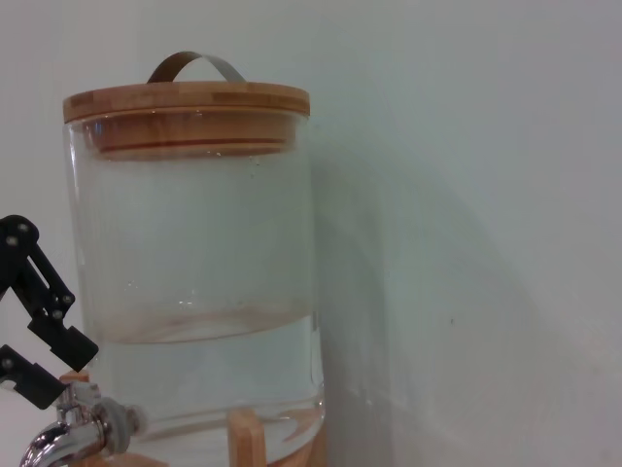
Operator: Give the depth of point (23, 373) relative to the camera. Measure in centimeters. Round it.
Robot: Roughly 31 centimeters
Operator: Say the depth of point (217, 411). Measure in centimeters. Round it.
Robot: Roughly 34 centimeters
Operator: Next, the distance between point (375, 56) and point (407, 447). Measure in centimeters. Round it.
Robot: Roughly 29 centimeters
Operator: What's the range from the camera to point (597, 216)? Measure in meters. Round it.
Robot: Roughly 0.35 meters
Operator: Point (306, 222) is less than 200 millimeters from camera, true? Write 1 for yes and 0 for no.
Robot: 0
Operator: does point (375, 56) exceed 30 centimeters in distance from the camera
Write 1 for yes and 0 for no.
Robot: 1
